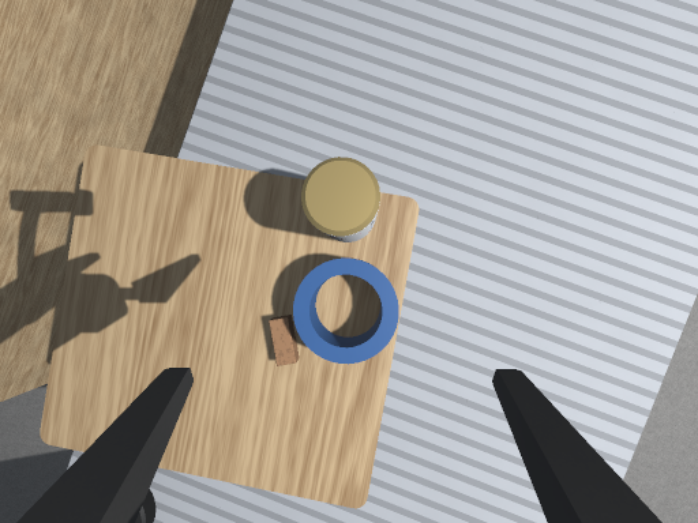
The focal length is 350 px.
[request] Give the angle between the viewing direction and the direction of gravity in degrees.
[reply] 3 degrees.
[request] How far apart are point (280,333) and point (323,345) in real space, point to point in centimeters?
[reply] 5.9 cm.
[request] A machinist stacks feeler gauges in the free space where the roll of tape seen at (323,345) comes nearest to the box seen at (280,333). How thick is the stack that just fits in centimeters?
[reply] 1.3 cm.
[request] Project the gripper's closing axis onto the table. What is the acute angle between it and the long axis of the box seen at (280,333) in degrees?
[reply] 79 degrees.
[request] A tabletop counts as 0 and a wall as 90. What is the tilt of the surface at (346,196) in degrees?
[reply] 0 degrees.
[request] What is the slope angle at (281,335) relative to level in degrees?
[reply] 0 degrees.
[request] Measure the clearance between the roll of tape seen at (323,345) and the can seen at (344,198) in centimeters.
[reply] 1.8 cm.
